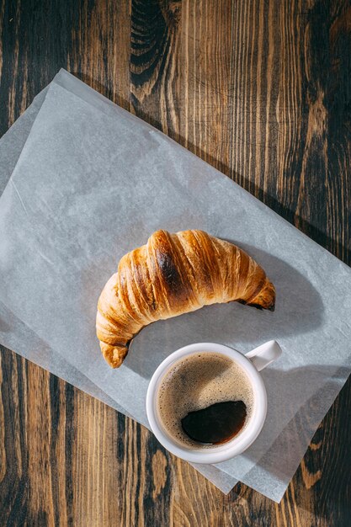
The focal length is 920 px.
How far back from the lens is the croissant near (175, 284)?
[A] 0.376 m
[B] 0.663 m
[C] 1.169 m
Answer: B
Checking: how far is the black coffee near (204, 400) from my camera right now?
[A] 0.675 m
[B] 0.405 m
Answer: A
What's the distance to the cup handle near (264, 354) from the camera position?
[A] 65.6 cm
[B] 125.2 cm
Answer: A
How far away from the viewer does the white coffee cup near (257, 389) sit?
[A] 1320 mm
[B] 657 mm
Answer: B
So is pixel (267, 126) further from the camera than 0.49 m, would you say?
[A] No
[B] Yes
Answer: B
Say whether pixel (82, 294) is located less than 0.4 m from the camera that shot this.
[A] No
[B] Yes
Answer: A
